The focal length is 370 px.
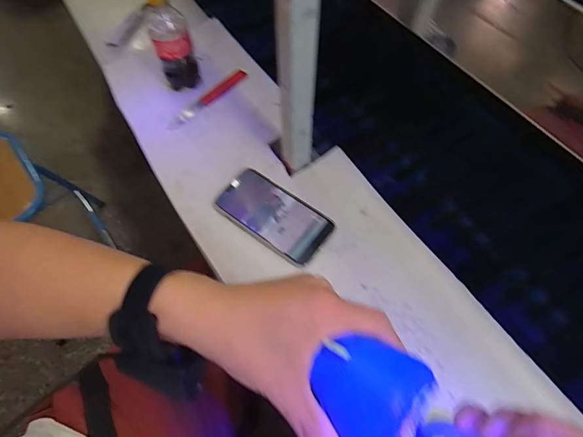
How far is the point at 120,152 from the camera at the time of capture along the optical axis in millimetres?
1420

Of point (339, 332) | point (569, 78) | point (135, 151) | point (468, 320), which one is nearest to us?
point (339, 332)

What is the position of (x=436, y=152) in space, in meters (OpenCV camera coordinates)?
(0.252, -0.115, 0.657)

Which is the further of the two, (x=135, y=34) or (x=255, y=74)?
(x=135, y=34)

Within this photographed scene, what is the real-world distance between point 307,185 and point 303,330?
0.322 m

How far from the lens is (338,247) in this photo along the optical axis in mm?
488

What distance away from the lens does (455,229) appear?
23.02 inches

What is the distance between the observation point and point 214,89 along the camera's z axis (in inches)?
24.61

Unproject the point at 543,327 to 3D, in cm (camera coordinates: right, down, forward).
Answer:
(34.1, 14.8, 51.3)

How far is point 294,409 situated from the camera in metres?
0.232

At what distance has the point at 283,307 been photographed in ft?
0.807

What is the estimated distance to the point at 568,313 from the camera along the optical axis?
1.697ft

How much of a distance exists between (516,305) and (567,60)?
35.5cm

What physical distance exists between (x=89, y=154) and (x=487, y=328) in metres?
1.489

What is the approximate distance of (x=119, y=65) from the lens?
673mm

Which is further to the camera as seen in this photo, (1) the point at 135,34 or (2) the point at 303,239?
(1) the point at 135,34

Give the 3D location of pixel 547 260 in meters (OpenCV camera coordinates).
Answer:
(0.376, 0.061, 0.556)

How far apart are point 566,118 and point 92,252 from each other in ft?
2.433

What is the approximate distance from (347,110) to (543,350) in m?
0.486

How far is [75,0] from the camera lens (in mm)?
1014

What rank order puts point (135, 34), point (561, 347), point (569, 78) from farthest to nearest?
point (135, 34)
point (569, 78)
point (561, 347)

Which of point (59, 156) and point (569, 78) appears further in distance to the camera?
point (59, 156)

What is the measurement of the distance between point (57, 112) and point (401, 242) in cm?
157.3
